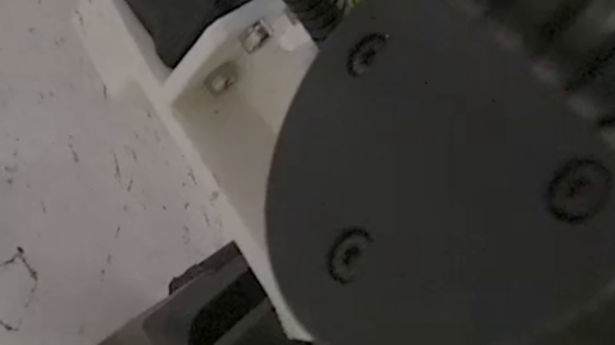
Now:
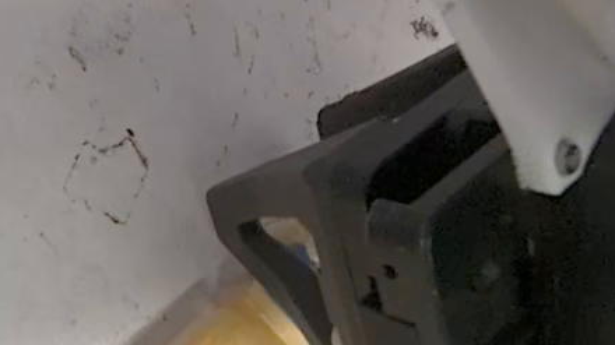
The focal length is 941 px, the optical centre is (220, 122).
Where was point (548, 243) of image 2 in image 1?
moved
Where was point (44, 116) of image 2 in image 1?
out of view
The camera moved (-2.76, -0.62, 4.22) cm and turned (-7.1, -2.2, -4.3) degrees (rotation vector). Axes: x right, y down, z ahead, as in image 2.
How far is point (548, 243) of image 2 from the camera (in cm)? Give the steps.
Same point in image 1: it moved, so can't triangulate
Depth by eye ≈ 17.1 cm
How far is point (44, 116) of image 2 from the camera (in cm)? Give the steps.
Same point in image 1: out of view, so can't triangulate
Depth by eye ≈ 23.9 cm
